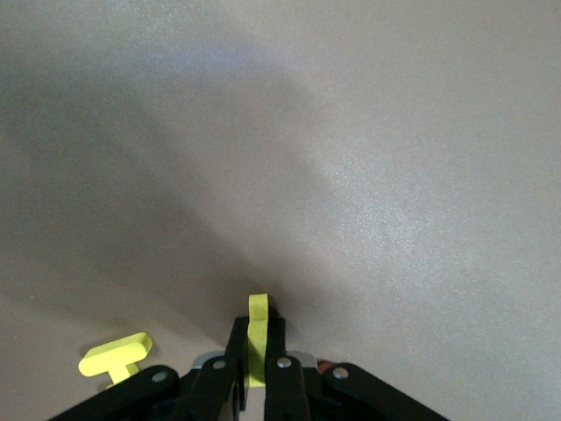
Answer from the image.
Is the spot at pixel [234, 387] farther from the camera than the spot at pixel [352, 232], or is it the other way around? spot at pixel [352, 232]
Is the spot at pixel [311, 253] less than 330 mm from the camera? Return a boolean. True
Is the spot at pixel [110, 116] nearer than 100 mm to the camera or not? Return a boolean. False
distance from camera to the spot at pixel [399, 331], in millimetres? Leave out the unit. 161
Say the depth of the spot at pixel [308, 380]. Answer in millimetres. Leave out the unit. 115
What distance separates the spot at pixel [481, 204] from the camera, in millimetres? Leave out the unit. 151
